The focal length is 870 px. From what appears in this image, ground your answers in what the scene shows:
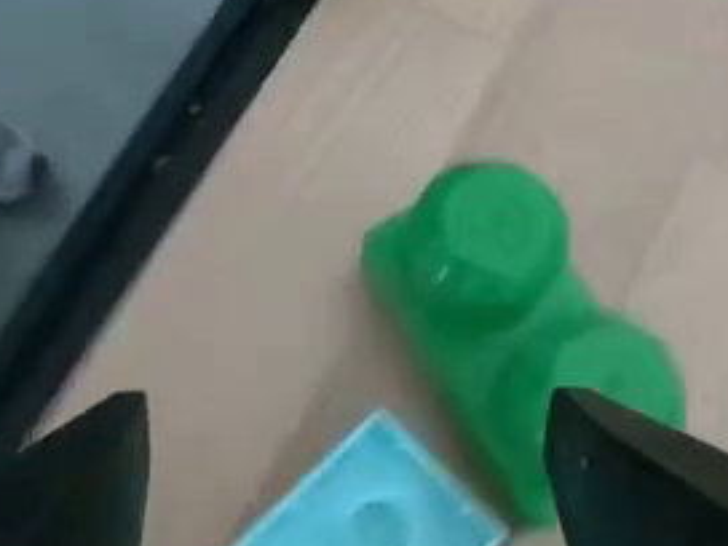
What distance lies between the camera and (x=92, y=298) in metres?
0.177

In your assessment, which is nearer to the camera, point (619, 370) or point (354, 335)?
point (619, 370)

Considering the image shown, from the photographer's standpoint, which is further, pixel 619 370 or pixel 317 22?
pixel 317 22

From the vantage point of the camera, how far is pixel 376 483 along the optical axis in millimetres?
155

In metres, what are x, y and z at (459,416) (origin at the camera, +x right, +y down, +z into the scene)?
(0.017, 0.027, 0.165)

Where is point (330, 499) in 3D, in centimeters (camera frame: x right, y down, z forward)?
(-0.6, 4.0, 15.4)

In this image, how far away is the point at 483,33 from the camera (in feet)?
0.663

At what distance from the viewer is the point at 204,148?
0.622ft

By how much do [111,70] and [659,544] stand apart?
94.6 cm

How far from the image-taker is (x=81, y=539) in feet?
0.245

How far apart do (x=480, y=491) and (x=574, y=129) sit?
3.19 inches

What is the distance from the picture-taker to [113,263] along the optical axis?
7.07 inches

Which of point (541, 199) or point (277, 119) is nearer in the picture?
point (541, 199)

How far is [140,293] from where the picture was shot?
0.581 ft

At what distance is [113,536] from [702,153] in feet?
0.510

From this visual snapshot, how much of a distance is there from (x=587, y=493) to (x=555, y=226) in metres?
0.062

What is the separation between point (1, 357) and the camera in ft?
0.561

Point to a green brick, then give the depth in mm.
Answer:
(512,325), 149 mm
